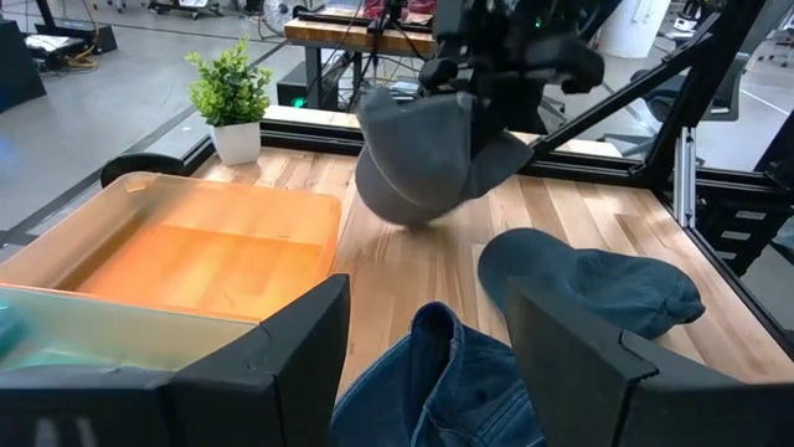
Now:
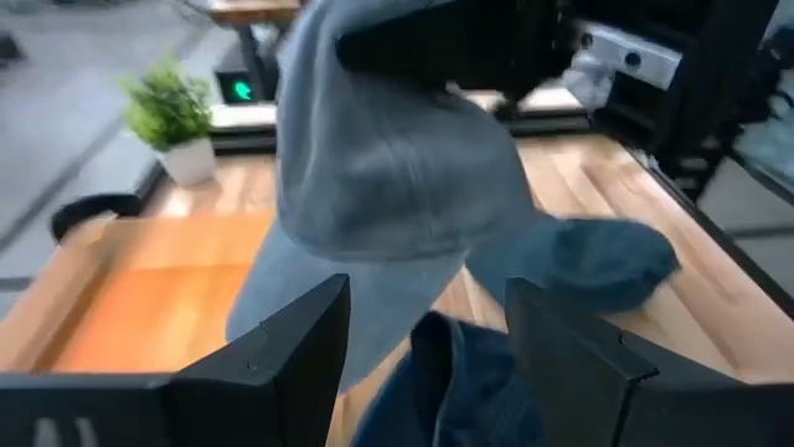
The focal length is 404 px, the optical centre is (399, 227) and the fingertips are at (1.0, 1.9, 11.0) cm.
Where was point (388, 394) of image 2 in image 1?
[378, 373]
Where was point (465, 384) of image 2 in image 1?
[460, 380]
